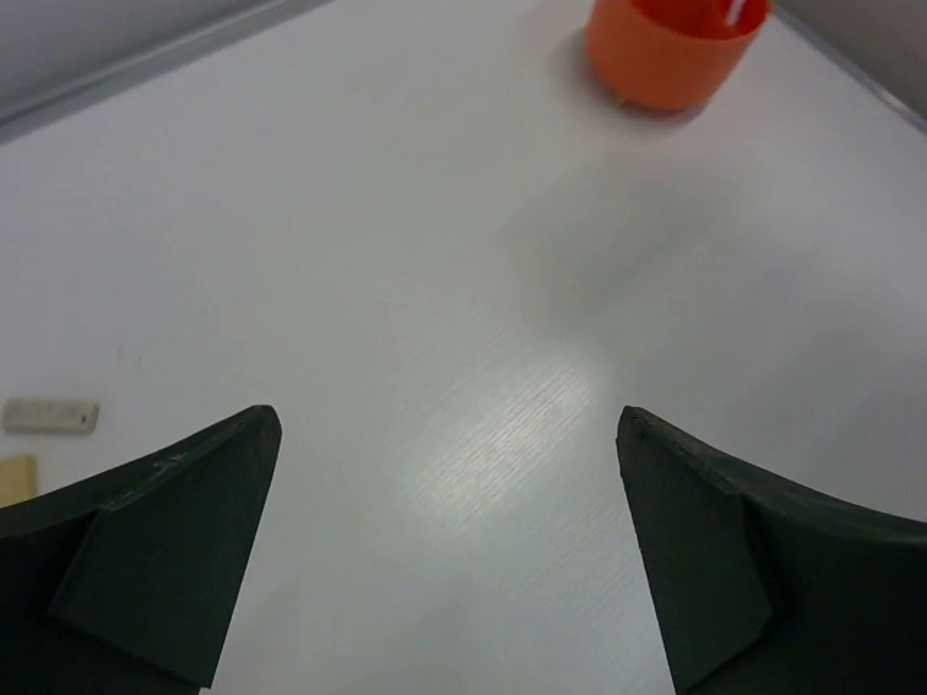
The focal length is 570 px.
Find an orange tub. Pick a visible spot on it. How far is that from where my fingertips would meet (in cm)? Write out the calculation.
Where the fingertips would meet: at (445, 417), depth ≈ 14.9 cm
Orange tub: at (664, 54), depth ≈ 48.1 cm
Ahead = object depth − fingertip depth = 48.1 − 14.9 = 33.2 cm
Right of the fingertips ≈ 17.4 cm
Down from the fingertips ≈ -27.4 cm
Straight-line distance = √(ahead² + right² + down²) = √(33.2² + 17.4² + (-27.4)²) = 46.4 cm
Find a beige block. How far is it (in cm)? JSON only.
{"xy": [18, 471], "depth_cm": 35.1}
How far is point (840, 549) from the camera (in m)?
0.062
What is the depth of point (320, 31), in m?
0.538
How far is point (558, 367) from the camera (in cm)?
43.4
